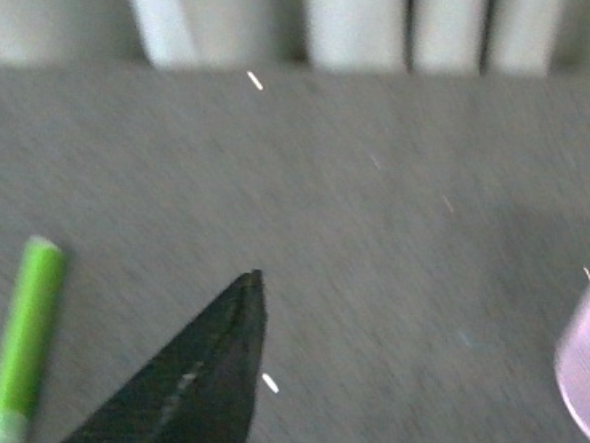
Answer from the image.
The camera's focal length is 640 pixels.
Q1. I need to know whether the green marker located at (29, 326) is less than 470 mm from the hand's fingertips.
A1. yes

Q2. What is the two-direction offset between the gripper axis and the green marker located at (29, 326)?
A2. left 185 mm, down 164 mm

